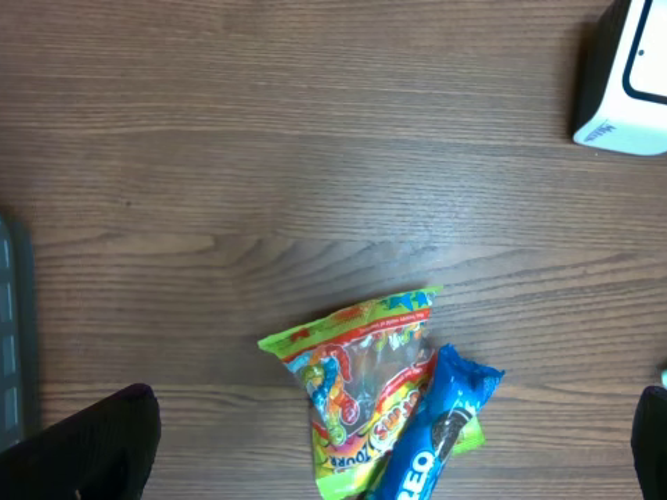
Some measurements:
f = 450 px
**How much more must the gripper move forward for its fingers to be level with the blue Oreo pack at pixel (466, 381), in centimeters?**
19cm

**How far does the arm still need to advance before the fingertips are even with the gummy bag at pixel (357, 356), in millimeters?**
191mm

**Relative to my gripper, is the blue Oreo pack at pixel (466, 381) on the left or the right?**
right

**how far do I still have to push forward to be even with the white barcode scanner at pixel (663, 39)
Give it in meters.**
0.30m

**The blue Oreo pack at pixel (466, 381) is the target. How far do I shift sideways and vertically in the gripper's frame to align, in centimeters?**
right by 6cm / down by 17cm

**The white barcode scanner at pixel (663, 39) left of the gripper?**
no

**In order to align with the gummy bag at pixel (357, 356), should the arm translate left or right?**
left

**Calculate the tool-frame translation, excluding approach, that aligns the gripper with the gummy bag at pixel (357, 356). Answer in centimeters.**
left by 2cm / down by 14cm

